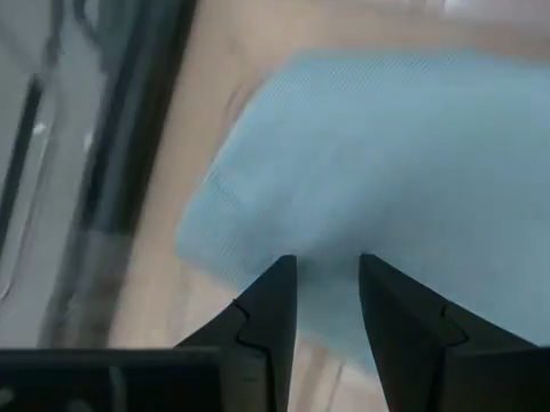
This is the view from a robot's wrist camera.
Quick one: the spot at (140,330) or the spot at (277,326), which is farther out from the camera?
the spot at (140,330)
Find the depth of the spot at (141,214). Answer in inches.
6.5 in
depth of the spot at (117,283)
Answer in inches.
6.5 in
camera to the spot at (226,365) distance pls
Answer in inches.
1.4 in
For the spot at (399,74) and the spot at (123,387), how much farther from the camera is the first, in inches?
3.0 in
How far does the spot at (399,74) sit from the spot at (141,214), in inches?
4.7 in
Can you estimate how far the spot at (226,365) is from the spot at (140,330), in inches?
5.6 in
